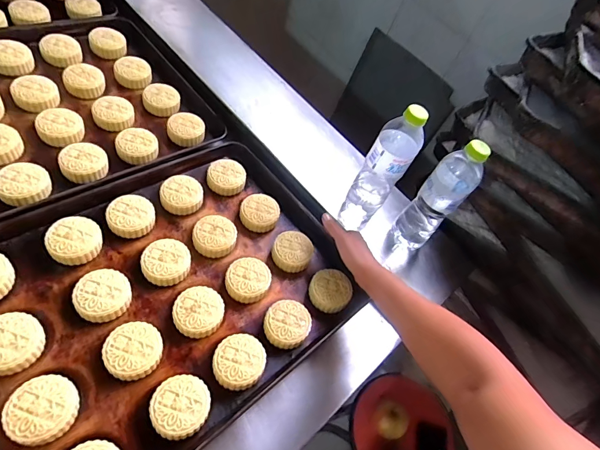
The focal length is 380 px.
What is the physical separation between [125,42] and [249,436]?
2.579 feet

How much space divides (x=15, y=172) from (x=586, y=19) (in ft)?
2.95

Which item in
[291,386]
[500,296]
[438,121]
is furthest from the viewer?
[438,121]

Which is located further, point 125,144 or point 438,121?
point 438,121

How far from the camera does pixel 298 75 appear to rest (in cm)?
150.8

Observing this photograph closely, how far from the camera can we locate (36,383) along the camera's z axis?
0.43 meters

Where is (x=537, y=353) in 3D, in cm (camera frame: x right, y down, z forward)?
(54.8, 29.6, 84.9)

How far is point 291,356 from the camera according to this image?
539mm

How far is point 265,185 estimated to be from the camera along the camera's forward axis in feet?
2.33

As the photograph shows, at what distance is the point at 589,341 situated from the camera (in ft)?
2.28

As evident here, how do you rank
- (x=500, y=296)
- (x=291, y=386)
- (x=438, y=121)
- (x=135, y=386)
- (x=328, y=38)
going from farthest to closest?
(x=328, y=38), (x=438, y=121), (x=500, y=296), (x=291, y=386), (x=135, y=386)

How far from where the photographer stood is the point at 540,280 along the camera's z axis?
755mm

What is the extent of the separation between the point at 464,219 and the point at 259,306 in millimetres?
516

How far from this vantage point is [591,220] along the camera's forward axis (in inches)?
28.30

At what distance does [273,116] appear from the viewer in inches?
30.56

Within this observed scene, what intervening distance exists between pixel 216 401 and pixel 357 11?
4.146 feet

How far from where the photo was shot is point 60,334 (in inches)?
19.50

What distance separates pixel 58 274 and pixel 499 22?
115.9 cm

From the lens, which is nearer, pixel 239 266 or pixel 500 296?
pixel 239 266

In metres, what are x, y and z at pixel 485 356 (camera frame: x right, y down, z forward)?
(0.202, 0.143, 0.401)

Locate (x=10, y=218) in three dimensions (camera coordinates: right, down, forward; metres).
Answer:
(-0.404, -0.009, 0.545)

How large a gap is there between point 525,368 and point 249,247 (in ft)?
2.44

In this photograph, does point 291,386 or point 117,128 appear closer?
point 291,386
